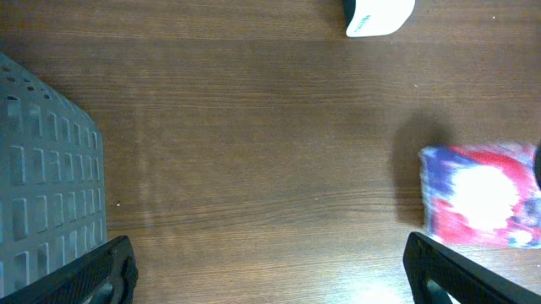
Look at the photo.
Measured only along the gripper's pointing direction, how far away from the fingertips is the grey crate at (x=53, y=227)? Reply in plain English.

Ignoring sideways offset, the grey crate is ahead of the fingertips along the tool axis by 10.6 centimeters.

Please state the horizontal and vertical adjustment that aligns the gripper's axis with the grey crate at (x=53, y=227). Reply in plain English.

Aligning the claw with the grey crate at (x=53, y=227) in the gripper's own frame takes 18.3 centimeters left and 8.5 centimeters down.

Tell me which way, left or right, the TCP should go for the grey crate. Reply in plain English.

With respect to the fingers, the grey crate is located on the left.

